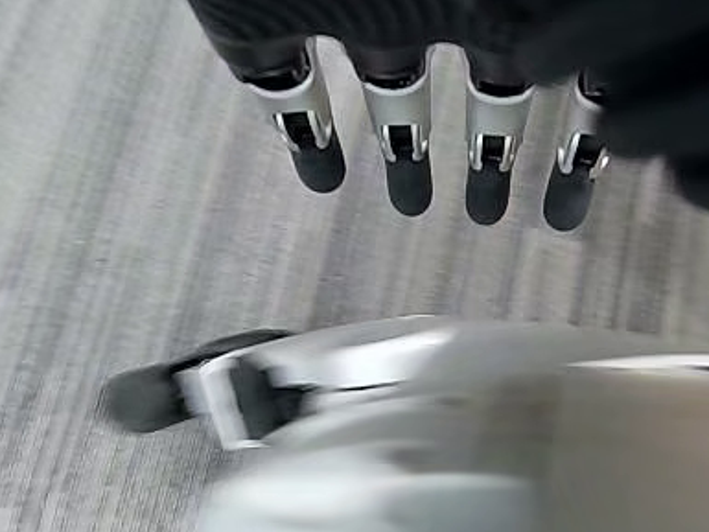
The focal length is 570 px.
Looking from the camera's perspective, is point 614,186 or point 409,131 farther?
point 614,186

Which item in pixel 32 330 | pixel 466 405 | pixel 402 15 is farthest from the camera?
pixel 32 330

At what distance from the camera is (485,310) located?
0.578 m

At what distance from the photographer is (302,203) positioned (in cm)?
59.8

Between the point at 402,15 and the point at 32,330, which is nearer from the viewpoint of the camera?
the point at 402,15

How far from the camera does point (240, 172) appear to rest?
0.603m

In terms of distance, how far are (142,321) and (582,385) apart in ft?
1.583

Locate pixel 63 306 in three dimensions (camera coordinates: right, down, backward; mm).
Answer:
(-254, 40, -558)

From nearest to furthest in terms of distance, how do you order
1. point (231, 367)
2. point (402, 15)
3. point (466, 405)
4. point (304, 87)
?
point (402, 15), point (304, 87), point (466, 405), point (231, 367)

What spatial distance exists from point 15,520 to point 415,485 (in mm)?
501

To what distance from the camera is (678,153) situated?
3.18 inches

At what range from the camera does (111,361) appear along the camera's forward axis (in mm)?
546

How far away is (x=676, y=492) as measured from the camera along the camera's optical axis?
0.362 ft

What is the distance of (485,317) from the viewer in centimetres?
57.6

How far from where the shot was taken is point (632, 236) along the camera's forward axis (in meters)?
0.610

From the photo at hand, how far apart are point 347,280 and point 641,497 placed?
47.4cm

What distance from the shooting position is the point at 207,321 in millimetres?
561

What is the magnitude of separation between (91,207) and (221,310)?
14.8cm

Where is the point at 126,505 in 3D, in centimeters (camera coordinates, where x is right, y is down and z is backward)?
(-19.6, 20.9, -51.1)

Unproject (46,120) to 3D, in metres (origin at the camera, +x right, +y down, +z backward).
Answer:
(-0.276, -0.128, -0.604)

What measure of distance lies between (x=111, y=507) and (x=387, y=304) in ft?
0.994

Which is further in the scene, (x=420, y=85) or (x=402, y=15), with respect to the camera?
(x=420, y=85)

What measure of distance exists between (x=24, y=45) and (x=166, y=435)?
388mm
